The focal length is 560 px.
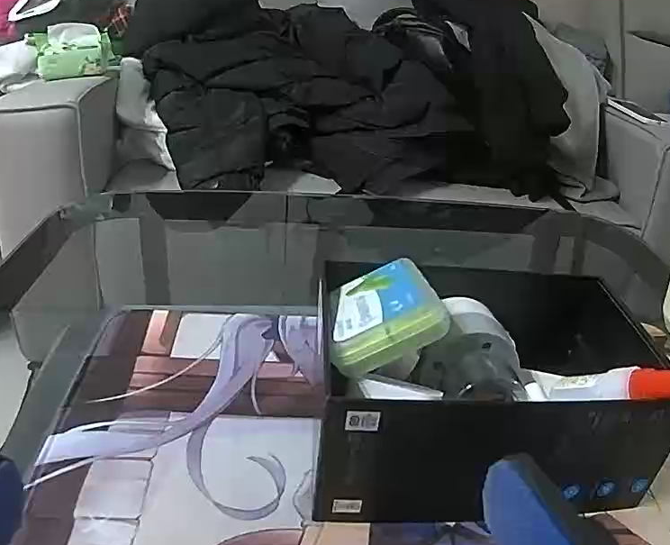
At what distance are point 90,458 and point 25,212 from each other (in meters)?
0.688

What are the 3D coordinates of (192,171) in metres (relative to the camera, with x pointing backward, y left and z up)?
(-0.852, 0.224, 0.163)

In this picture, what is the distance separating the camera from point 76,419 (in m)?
0.274

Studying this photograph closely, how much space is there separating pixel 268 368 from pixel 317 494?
0.120 metres

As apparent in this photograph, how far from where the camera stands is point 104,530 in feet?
0.695

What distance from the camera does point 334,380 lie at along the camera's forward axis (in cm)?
22.9

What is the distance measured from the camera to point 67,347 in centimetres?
33.2

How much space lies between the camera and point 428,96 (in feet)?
3.038

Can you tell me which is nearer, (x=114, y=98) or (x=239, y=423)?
(x=239, y=423)

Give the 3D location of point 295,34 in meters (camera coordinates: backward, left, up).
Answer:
(-1.101, 0.071, 0.506)

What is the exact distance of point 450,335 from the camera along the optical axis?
276 mm

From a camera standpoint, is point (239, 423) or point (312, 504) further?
point (239, 423)

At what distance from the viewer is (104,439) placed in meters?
0.263

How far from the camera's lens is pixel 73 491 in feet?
0.750

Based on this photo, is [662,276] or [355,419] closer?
[355,419]

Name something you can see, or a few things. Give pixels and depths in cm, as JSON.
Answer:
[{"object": "printed cartoon mat", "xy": [168, 509], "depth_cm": 22.9}]

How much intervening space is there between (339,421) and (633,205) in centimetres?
99.4

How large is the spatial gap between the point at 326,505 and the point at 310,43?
101.5 cm
